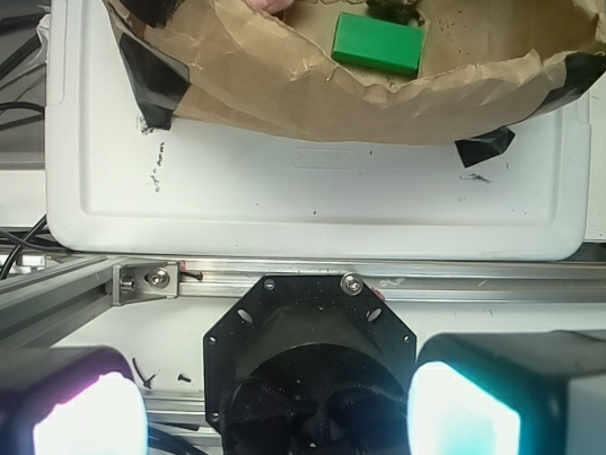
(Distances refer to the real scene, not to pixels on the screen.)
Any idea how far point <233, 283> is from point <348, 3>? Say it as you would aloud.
Twenty-two centimetres.
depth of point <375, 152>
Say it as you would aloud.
Twenty-eight centimetres.
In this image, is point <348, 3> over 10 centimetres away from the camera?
Yes.
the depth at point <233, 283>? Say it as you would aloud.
Twenty-seven centimetres.
